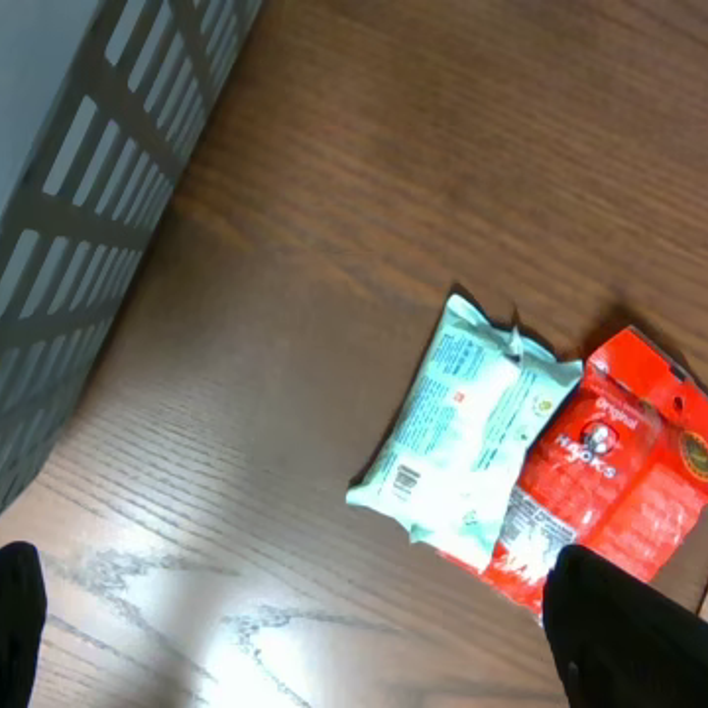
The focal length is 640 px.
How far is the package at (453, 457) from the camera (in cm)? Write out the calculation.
Real span ≈ 13.0 cm
Endpoints: (411, 540), (518, 334)
Span in the image = √((518 − 411)² + (540 − 334)²) = 232 px
Distance from the camera = focal length × real span / span in the image = 640 × 13.0 / 232 = 35.9 cm
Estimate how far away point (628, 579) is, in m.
0.080
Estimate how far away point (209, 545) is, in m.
0.384
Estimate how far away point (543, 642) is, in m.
0.384
